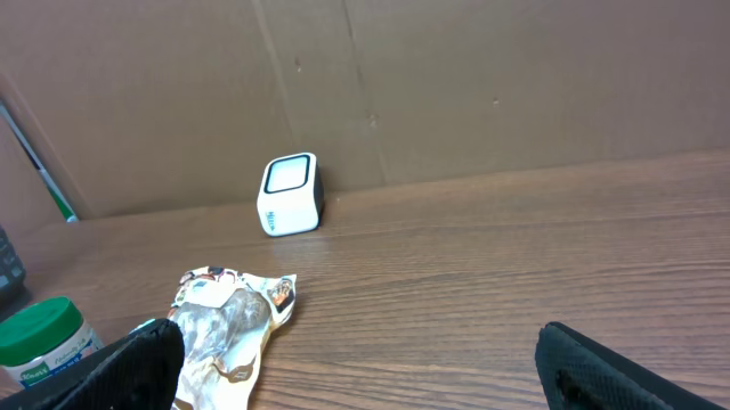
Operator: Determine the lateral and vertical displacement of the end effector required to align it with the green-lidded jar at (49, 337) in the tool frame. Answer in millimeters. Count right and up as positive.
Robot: (-281, -175)
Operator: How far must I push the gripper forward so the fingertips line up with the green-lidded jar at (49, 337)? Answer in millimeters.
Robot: 175
